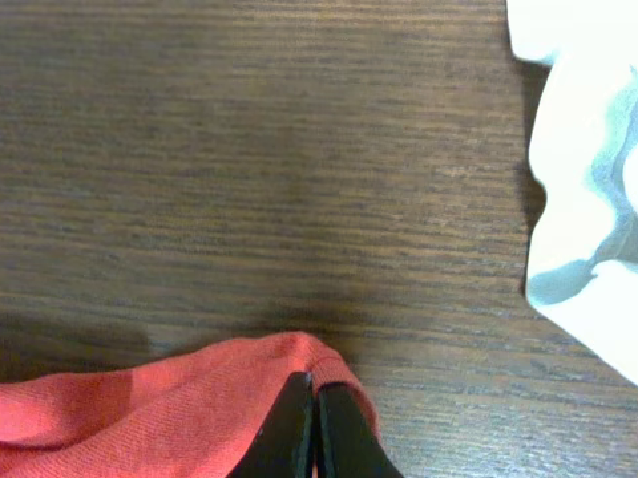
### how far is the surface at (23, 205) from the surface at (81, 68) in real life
4.6 cm.

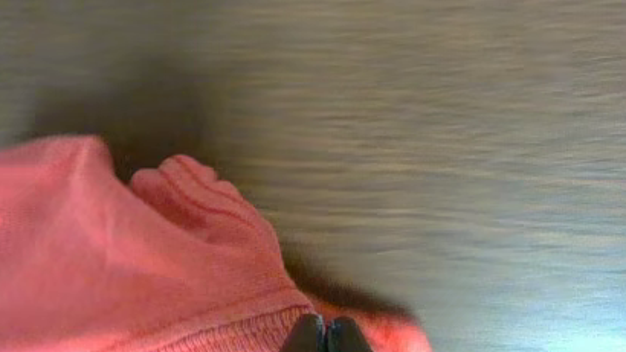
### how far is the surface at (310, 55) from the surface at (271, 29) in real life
1.9 cm.

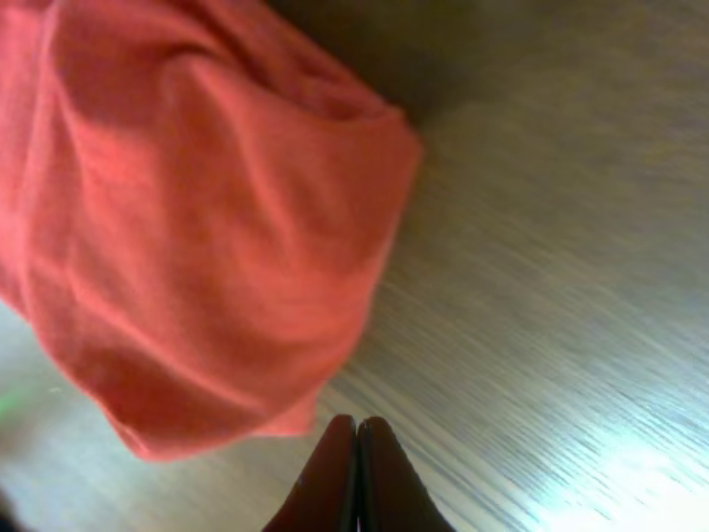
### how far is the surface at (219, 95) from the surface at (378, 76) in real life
4.5 cm.

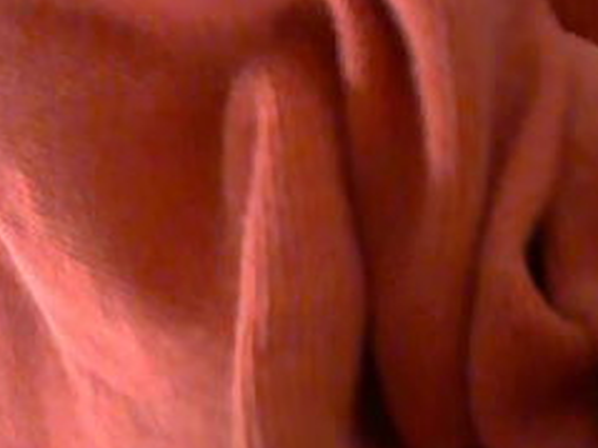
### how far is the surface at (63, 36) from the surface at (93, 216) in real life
2.1 cm.

